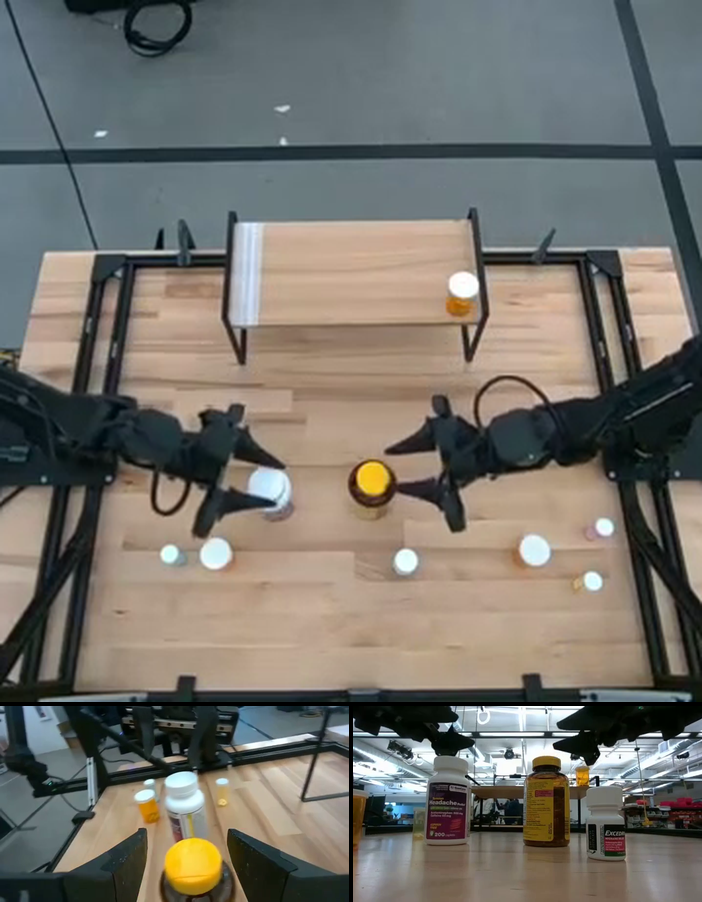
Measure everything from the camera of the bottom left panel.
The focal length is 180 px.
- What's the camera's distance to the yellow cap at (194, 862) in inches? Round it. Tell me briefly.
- That's 6 inches.
